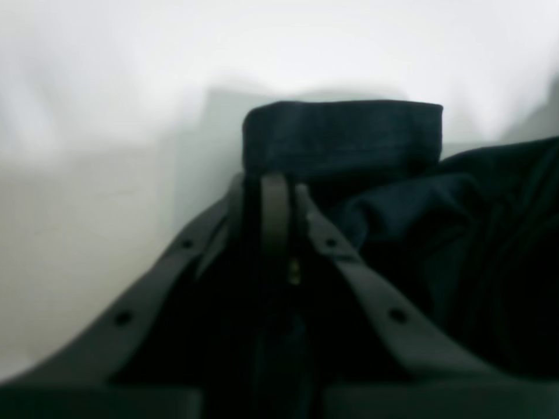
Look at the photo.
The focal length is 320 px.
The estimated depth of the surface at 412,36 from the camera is 16.0 cm.
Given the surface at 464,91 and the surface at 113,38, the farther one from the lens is the surface at 464,91.
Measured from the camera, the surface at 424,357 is 5.5 cm away.
